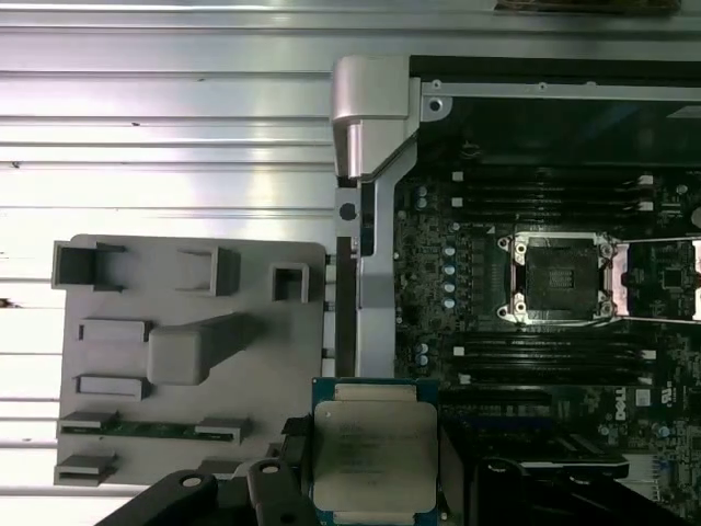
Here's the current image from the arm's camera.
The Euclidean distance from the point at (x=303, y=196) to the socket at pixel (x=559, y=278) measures 22.0 cm.
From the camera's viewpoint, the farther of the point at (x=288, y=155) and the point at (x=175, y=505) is the point at (x=288, y=155).
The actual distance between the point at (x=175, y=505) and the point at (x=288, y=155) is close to 31.9 cm.
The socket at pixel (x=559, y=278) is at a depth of 34.7 cm.
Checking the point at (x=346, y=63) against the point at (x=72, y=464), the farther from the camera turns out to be the point at (x=72, y=464).
